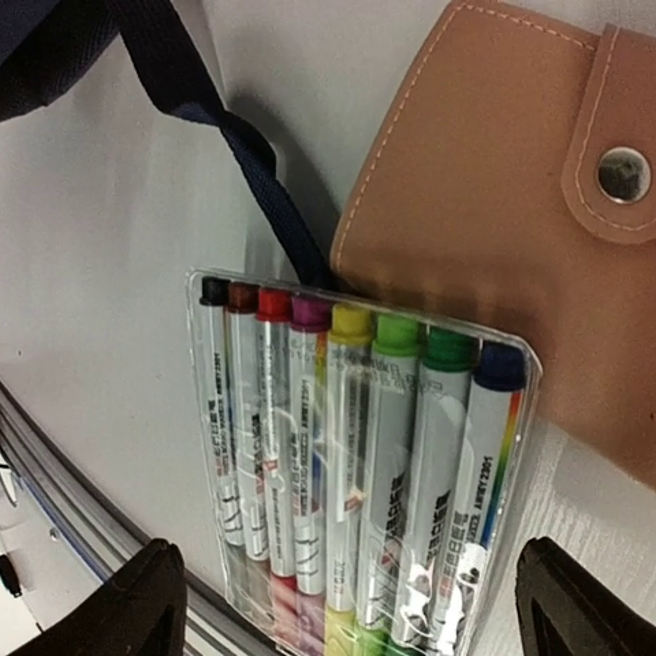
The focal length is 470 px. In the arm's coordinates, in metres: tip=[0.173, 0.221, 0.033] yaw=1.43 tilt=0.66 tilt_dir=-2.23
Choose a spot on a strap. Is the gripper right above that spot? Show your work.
Strap: pixel (172, 74)
Going straight down, the gripper lands at: (406, 530)
Error right in the picture ≈ -0.096 m
Error up in the picture ≈ 0.133 m
Picture right, in the arm's axes = (cos(yaw), sin(yaw)) = (cos(1.43), sin(1.43)) = (0.140, 0.990)
Picture up, in the arm's axes = (-sin(yaw), cos(yaw)) = (-0.990, 0.140)
Move = error right × picture right + error up × picture up = -0.096 × (0.140, 0.990) + 0.133 × (-0.990, 0.140) = (-0.145, -0.076) m
Target = tip + move = (0.173, 0.221) + (-0.145, -0.076) = (0.028, 0.145) m
Length of the move = √((-0.145)² + (-0.076)²) = 0.164 m
Lined up (within 0.02 m)? 0.164 ≥ 0.02, so no
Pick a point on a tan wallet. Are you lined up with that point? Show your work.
Tan wallet: pixel (558, 190)
Going straight down, the gripper lands at: (406, 530)
Error right in the picture ≈ 0.030 m
Error up in the picture ≈ 0.078 m
Picture right, in the arm's axes = (cos(yaw), sin(yaw)) = (cos(1.43), sin(1.43)) = (0.140, 0.990)
Picture up, in the arm's axes = (-sin(yaw), cos(yaw)) = (-0.990, 0.140)
Move = error right × picture right + error up × picture up = 0.030 × (0.140, 0.990) + 0.078 × (-0.990, 0.140) = (-0.073, 0.041) m
Target = tip + move = (0.173, 0.221) + (-0.073, 0.041) = (0.100, 0.262) m
Length of the move = √((-0.073)² + 0.041²) = 0.084 m
Lined up (within 0.02 m)? 0.084 ≥ 0.02, so no
